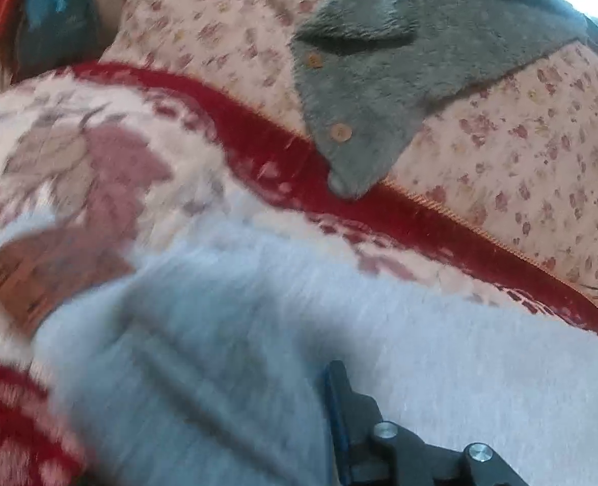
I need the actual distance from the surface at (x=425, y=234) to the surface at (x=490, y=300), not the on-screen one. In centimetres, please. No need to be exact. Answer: 14
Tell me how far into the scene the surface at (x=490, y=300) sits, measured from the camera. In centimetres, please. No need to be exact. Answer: 32
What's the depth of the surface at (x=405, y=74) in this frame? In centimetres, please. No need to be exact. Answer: 38
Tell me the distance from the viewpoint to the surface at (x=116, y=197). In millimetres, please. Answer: 214
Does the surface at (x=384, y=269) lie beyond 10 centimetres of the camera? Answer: Yep.
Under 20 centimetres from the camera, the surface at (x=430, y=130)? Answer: Nope.
